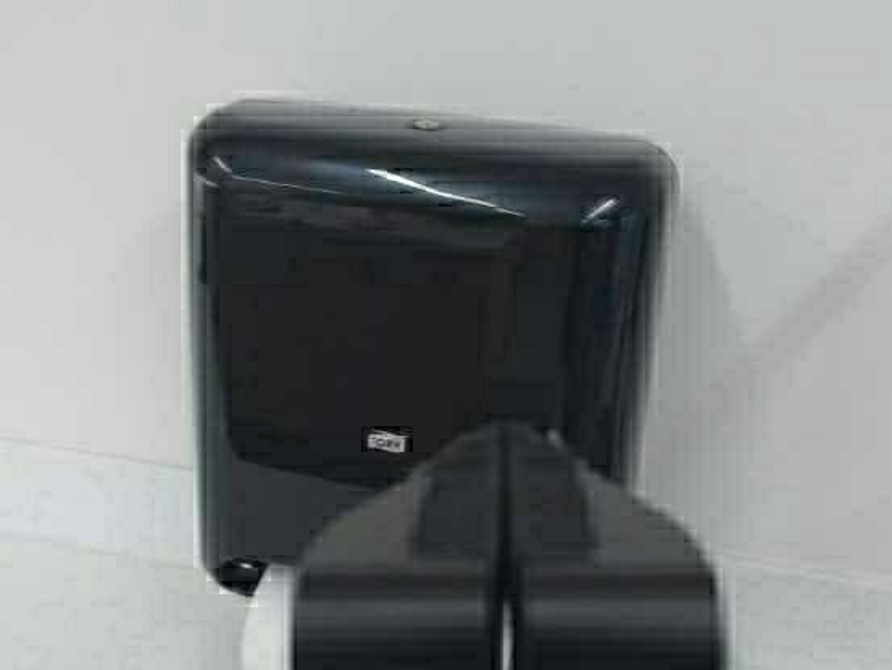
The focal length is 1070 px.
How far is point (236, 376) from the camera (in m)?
0.676
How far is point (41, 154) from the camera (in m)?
0.815
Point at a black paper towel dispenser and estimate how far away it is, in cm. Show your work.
Pixel: (413, 278)
Endpoints: (194, 346), (647, 346)
Span in pixels = 647 - 194 = 453 px
True span ~ 28.8 cm
Depth = focal length * true span / span in pixels = 1070 * 28.8 / 453 = 68.0 cm
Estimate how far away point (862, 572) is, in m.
0.835
